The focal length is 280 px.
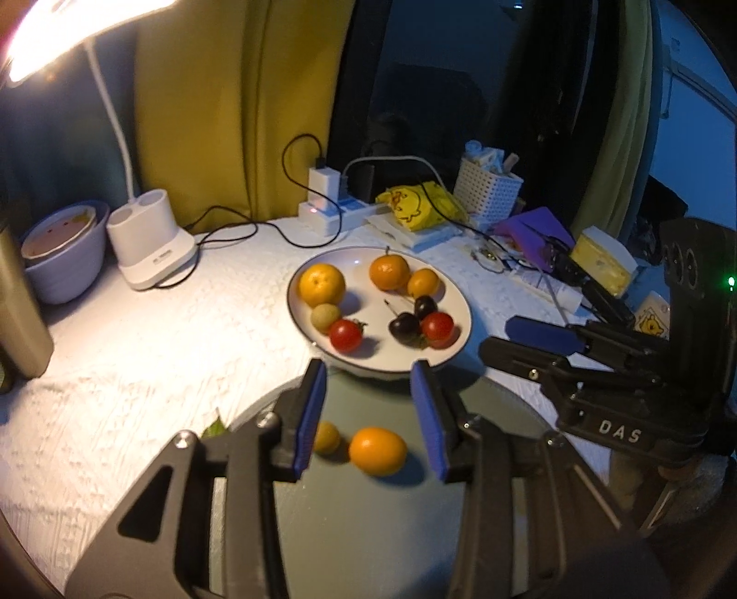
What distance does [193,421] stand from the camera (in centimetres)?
16.6

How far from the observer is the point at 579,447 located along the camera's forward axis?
7.50 inches

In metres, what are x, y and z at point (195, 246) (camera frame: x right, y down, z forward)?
(-0.210, -0.063, 0.298)

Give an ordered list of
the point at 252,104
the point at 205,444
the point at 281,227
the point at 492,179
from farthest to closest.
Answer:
1. the point at 492,179
2. the point at 281,227
3. the point at 252,104
4. the point at 205,444

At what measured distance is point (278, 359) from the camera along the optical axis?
0.749 feet

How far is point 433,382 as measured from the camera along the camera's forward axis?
98 mm

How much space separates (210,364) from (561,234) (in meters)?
0.609

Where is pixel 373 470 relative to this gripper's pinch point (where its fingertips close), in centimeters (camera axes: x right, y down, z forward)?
(0.5, 7.3, 2.1)

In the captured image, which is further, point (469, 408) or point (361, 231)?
point (361, 231)

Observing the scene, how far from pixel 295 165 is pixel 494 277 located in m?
0.328

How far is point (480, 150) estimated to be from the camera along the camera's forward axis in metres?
0.438

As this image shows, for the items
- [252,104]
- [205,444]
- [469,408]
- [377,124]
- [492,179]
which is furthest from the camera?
[377,124]

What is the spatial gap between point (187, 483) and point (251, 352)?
18.7 centimetres

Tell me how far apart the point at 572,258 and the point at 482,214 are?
0.186m

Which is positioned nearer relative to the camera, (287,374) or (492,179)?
(287,374)

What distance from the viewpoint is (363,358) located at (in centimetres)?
23.3

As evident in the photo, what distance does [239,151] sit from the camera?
299 mm

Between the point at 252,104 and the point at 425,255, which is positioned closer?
the point at 252,104

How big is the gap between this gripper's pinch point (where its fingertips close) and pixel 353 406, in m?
0.091

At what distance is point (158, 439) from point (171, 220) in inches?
10.43

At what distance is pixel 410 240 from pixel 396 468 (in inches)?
11.84

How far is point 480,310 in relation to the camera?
12.68 inches

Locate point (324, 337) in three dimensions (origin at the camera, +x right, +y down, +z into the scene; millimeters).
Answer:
(-36, 34, 241)

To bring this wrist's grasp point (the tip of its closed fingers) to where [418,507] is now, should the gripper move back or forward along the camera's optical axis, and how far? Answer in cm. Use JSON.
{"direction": "forward", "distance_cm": 2.0}

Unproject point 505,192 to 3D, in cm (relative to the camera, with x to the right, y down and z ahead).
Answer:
(25.7, -19.4, 45.3)

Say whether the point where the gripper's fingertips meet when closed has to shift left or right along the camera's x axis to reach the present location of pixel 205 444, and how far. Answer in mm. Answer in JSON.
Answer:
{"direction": "left", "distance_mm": 50}

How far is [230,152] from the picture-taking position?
0.292 metres
